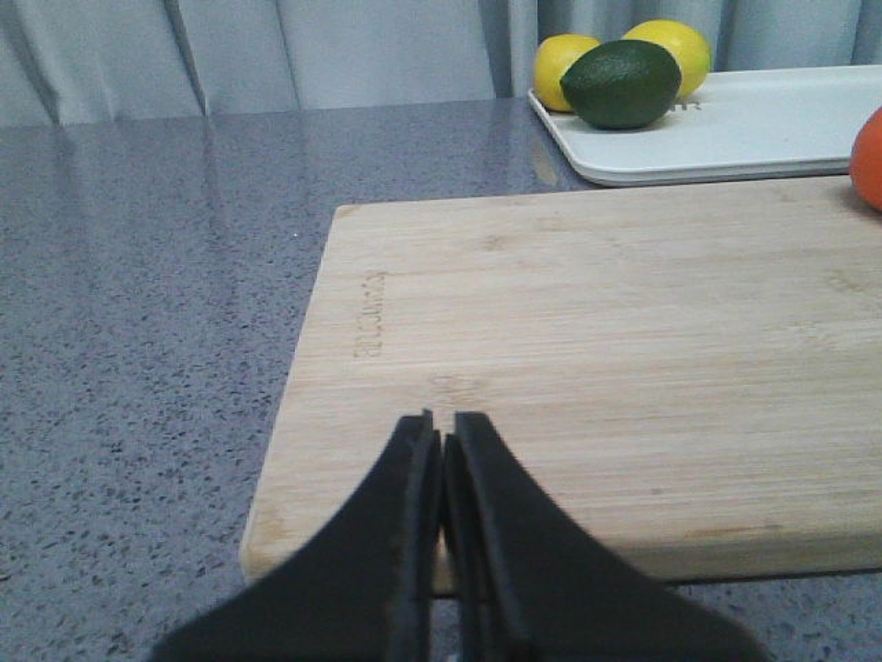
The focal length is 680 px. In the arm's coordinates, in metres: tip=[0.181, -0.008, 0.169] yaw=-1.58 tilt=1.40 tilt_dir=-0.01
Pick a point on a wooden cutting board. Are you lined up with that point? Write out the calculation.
Wooden cutting board: at (669, 345)
Where the gripper would land if lowered vertically: (434, 639)
Offset right in the image: about 0.079 m
Offset up in the image: about 0.108 m
Image right, in the arm's axes = (cos(yaw), sin(yaw)) = (cos(-1.58), sin(-1.58)) = (-0.009, -1.000)
Image up, in the arm's axes = (-sin(yaw), cos(yaw)) = (1.000, -0.009)
Move = offset right * image right + offset up * image up = 0.079 * (-0.009, -1.000) + 0.108 * (1.000, -0.009) = (0.107, -0.080) m
New position = tip + move = (0.181, -0.008) + (0.107, -0.080) = (0.288, -0.088) m
Distance to move = sqrt(0.107^2 + (-0.080)^2) = 0.134 m
Lined up (within 0.02 m)? 0.134 >= 0.02, so no
